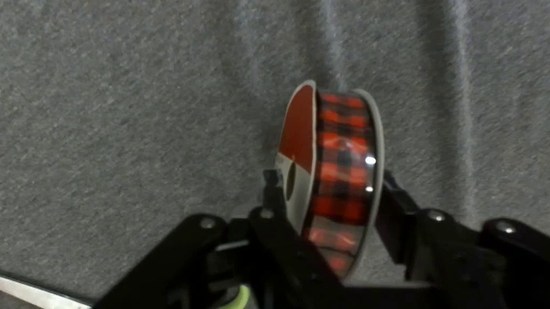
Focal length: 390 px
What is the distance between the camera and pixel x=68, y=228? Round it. 24 centimeters.
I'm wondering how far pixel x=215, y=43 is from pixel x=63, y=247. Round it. Around 16 centimeters, point to point.
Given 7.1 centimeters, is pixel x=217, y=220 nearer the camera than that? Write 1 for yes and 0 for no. 0
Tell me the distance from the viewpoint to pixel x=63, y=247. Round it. 24 centimeters.
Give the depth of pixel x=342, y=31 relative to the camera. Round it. Somewhere near 22 centimeters.
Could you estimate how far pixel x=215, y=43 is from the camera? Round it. Estimated at 22 centimeters.
